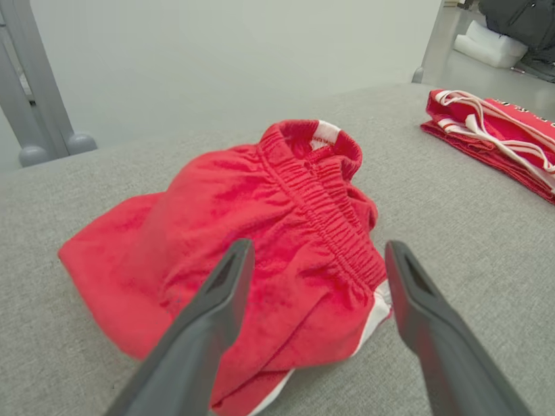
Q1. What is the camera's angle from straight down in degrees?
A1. 50

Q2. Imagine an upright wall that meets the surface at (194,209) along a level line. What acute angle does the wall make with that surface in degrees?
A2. 76

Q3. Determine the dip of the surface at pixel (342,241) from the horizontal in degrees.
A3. 33

